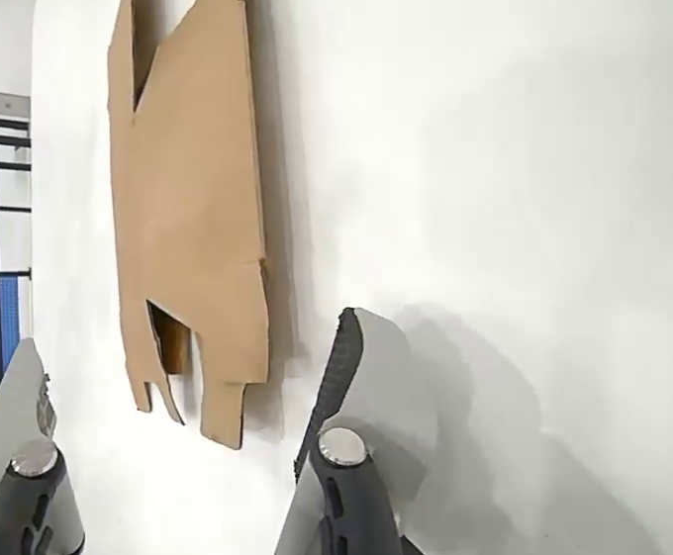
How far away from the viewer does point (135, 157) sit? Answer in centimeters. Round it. I'd say 21 cm.
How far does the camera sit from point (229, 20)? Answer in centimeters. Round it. 15 cm, roughly.
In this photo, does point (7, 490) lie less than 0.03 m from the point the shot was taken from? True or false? False
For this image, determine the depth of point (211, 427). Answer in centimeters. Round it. Estimated at 17 cm.
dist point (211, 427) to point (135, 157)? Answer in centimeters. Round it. That's roughly 13 cm.
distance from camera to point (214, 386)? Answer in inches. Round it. Point (214, 386) sits about 6 in away.
